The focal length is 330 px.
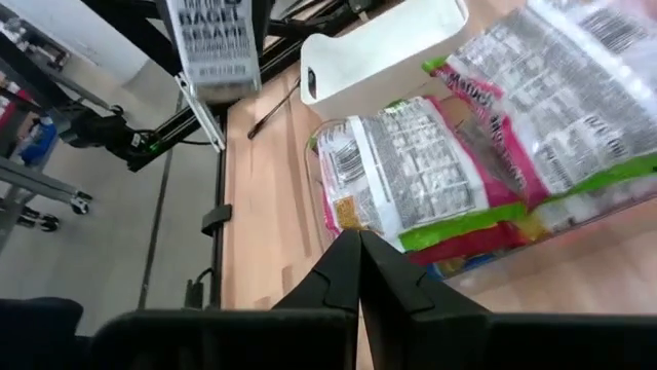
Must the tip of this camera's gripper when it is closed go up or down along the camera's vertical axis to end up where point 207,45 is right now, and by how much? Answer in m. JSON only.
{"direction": "up", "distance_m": 0.096}

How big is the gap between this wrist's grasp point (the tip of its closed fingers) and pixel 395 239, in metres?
0.099

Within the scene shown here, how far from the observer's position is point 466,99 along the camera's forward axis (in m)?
0.228

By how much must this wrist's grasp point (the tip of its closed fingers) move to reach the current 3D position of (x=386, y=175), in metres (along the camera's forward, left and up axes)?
(0.102, -0.025, 0.026)

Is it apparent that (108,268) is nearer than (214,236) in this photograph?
No

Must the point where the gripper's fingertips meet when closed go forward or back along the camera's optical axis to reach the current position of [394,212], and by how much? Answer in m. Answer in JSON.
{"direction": "forward", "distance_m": 0.092}

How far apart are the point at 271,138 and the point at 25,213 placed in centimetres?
365.9

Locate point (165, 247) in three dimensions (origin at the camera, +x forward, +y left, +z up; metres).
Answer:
(2.109, 1.041, -0.381)

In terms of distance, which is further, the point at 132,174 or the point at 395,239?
the point at 132,174

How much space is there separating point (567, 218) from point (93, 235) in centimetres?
331.4

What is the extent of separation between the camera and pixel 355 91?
0.383 meters

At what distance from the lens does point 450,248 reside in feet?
0.722

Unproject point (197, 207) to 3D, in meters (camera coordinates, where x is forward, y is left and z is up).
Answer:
(2.128, 0.844, -0.127)

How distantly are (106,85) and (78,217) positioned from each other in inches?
70.62

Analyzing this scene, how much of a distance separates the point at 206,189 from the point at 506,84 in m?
2.154

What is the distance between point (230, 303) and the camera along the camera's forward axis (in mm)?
413

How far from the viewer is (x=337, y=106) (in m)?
0.407

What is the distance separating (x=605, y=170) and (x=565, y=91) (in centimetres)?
4.7

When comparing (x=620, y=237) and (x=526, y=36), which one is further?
(x=620, y=237)

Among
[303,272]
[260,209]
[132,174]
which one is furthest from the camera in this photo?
[132,174]

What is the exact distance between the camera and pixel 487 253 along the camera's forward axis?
223mm

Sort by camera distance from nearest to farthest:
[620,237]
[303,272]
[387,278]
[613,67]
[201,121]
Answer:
1. [387,278]
2. [613,67]
3. [620,237]
4. [303,272]
5. [201,121]

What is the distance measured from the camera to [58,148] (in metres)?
3.928

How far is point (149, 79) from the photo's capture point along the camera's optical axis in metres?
3.821

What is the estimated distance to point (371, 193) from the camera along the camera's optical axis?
0.215 meters

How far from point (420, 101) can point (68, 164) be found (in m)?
4.855

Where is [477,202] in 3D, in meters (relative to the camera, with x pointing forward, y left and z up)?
(0.192, -0.085, -0.009)
